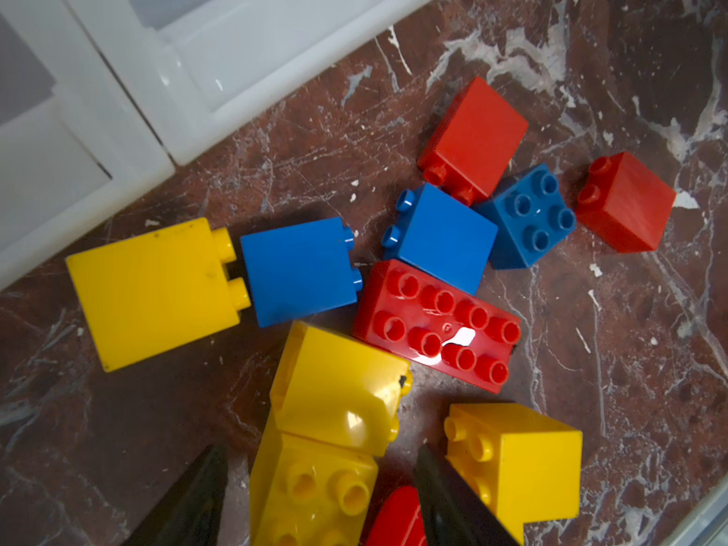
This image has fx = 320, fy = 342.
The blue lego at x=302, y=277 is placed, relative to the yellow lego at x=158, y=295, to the right in this shot.
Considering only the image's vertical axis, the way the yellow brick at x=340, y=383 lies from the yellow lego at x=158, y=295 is down.
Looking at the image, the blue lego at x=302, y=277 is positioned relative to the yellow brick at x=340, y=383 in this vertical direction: up.
